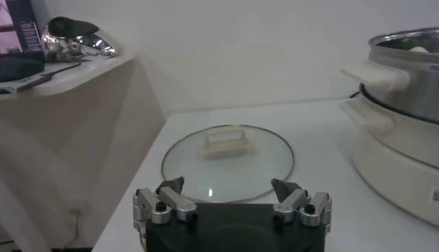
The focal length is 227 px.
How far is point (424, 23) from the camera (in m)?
0.597
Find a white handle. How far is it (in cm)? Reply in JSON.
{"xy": [370, 75], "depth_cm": 28.0}
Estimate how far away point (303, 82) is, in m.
0.687
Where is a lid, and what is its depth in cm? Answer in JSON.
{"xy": [228, 161], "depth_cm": 47.6}
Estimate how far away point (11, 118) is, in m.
0.787
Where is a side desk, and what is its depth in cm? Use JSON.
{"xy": [62, 74], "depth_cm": 43.8}
